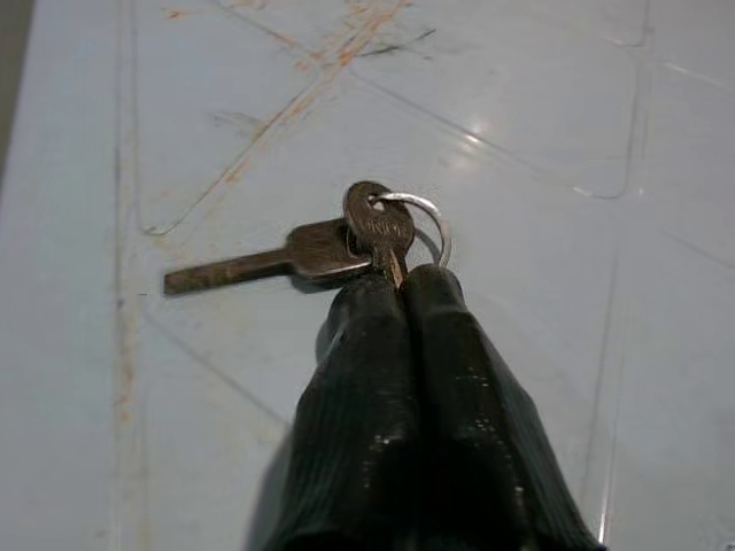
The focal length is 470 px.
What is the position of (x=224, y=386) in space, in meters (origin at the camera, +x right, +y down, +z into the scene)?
(-0.029, 0.024, 0.095)

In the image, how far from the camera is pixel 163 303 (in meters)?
0.103

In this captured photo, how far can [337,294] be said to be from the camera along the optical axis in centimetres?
10.8

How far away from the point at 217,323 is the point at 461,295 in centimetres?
5.5

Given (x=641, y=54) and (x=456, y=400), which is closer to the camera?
(x=456, y=400)

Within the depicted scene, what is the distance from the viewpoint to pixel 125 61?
151 millimetres

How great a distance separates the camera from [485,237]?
12.7cm

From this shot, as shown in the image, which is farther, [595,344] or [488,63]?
[488,63]

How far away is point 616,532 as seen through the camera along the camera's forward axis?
3.43 inches

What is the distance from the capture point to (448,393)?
0.209ft

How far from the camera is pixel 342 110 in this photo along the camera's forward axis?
0.152 meters

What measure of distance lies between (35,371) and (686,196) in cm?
18.6

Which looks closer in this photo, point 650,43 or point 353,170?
point 353,170

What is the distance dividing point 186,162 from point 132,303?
4.6cm

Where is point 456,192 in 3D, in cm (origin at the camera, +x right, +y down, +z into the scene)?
(2.7, -2.3, 13.6)

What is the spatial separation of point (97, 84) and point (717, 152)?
21.4 cm

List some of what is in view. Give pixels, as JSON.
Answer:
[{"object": "metal ring", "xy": [435, 211]}]

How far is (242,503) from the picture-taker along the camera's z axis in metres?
0.083
